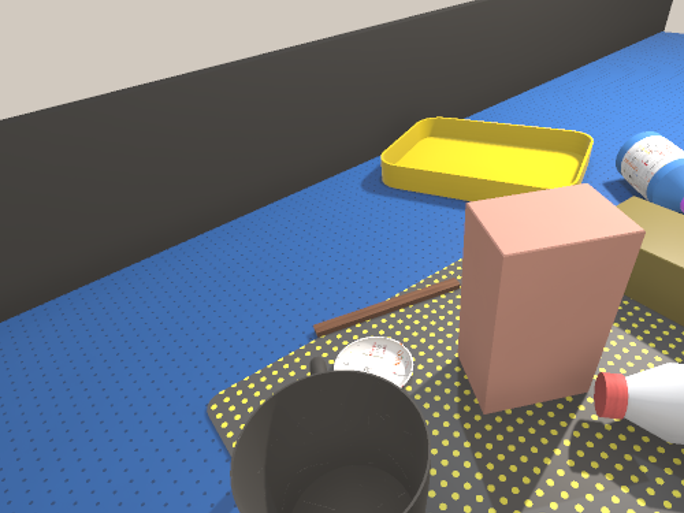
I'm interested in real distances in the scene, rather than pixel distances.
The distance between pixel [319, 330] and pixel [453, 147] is 42.0 centimetres.
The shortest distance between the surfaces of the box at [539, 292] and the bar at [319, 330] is 7.4 centimetres.
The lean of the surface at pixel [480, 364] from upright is 0°.
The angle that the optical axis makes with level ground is 35°.
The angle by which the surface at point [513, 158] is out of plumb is 90°.
